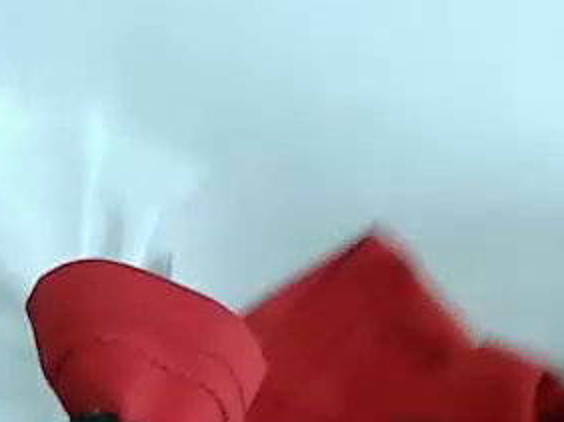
Between point (29, 337) and point (253, 197), the greater distance from the camera belongs to point (253, 197).
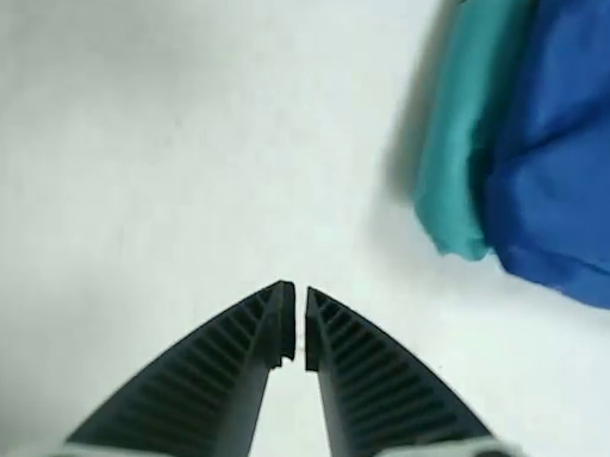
Between point (312, 93) and point (367, 412), the greater distance from the camera belongs to point (312, 93).
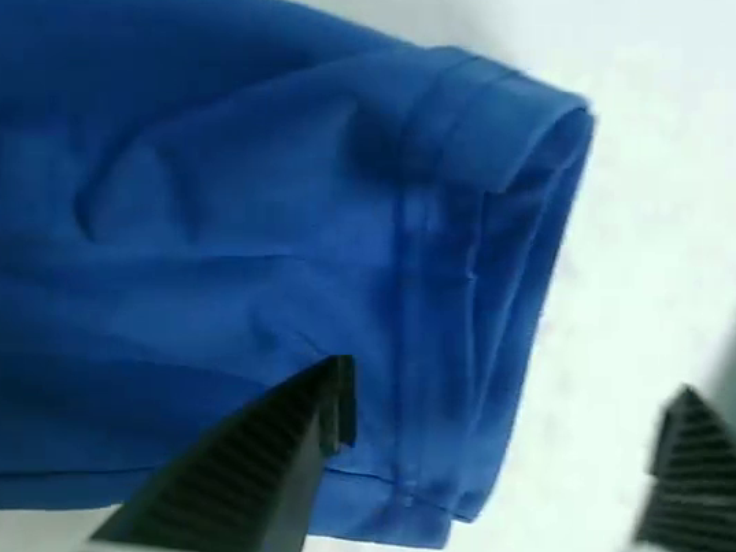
Between point (243, 478) and point (352, 481), the greater distance from the camera belongs to point (352, 481).
